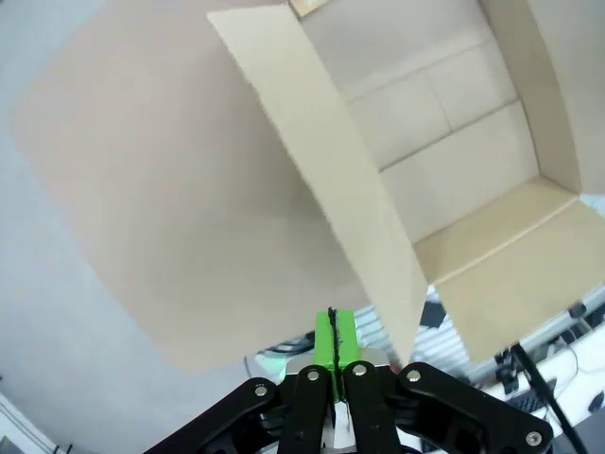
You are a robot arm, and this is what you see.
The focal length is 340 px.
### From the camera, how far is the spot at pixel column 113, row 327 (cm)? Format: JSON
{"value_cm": 164.5}

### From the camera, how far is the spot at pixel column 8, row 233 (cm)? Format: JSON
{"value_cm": 143.6}

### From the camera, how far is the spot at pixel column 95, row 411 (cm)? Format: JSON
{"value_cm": 200.5}

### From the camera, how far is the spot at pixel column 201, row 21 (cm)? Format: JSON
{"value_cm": 36.9}

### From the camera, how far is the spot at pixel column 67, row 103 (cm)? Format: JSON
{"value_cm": 40.9}

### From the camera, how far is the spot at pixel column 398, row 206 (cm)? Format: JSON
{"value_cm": 46.4}

